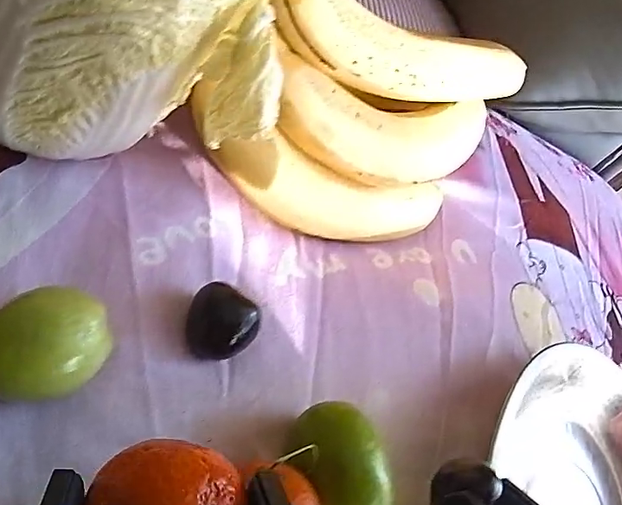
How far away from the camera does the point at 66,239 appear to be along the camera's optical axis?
0.675 feet

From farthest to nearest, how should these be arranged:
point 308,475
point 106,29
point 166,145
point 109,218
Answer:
point 166,145
point 109,218
point 308,475
point 106,29

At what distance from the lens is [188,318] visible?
0.20 meters

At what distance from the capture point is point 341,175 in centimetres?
26.9

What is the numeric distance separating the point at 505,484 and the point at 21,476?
0.17m

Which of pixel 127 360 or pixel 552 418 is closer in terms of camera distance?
pixel 127 360

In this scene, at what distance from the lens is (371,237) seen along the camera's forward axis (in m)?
0.29

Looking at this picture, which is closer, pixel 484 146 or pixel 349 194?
pixel 349 194

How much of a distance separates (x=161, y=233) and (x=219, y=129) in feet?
0.20

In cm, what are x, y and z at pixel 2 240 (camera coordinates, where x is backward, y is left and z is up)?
(-19.1, 12.5, 0.8)

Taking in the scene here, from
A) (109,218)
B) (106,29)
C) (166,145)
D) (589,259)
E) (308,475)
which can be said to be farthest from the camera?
(589,259)

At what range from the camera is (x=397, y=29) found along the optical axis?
23.7cm

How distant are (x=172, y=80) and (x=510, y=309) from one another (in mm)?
241

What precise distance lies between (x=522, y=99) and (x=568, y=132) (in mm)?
88

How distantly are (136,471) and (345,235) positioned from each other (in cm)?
19.9

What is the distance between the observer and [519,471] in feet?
0.87

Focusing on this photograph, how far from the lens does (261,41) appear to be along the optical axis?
0.573 feet

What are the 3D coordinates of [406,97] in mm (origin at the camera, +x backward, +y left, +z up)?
(-260, -51, 79)

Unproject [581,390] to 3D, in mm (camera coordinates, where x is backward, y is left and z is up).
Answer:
(-310, -183, -78)

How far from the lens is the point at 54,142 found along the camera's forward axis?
20.2 centimetres

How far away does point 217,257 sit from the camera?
235 mm

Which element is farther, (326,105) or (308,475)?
(326,105)

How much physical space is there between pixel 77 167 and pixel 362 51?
0.14 m
